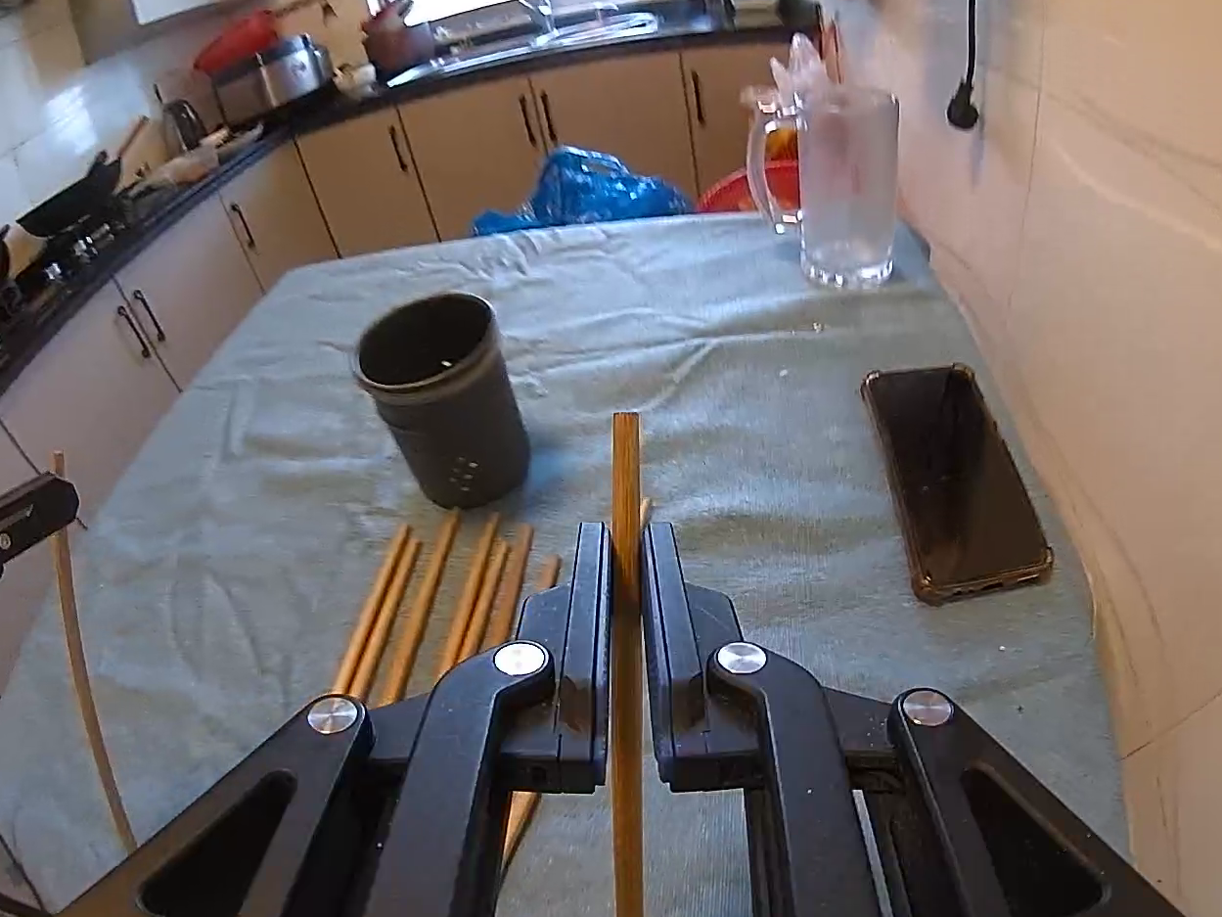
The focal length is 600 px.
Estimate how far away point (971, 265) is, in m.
0.63
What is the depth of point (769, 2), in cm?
147.2
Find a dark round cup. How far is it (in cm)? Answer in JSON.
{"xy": [406, 363], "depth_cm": 33.3}
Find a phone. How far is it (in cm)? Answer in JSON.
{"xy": [966, 509], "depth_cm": 27.8}
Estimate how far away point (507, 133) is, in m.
1.44
